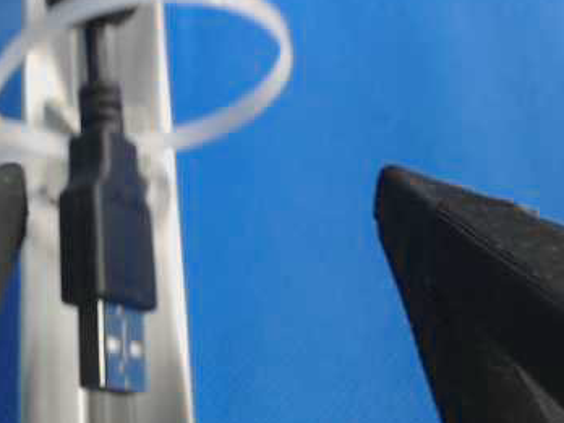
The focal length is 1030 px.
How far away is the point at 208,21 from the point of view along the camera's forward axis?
0.249m

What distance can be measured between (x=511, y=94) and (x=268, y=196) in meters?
0.070

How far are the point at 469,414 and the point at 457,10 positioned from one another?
0.525ft

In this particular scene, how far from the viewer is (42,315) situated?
0.608ft

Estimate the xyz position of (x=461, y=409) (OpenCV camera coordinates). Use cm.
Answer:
(2.2, 2.4, 13.1)

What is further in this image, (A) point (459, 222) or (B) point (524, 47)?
(B) point (524, 47)

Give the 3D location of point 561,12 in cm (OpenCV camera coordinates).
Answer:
(7.3, -5.2, 27.5)

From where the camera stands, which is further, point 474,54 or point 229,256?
point 474,54

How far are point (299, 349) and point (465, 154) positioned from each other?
66 mm

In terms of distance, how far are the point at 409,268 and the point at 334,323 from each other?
77 mm

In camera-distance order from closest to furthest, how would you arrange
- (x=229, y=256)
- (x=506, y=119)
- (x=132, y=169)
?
(x=132, y=169) < (x=229, y=256) < (x=506, y=119)

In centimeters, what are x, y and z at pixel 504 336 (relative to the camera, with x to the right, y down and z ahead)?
(2.3, 1.3, 11.0)

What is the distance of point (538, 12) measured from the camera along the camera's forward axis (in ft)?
0.897

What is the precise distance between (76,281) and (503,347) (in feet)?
0.197

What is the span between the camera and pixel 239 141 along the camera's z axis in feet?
0.772

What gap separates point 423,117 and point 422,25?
28 millimetres

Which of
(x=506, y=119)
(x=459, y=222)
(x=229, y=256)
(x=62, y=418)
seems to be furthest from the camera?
(x=506, y=119)

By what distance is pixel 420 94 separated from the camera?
25.3 cm

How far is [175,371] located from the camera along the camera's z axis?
187mm

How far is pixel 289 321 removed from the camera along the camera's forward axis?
217 millimetres

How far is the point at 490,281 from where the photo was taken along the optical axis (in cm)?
11.3

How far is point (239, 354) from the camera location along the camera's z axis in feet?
0.694

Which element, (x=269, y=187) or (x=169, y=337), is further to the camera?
(x=269, y=187)
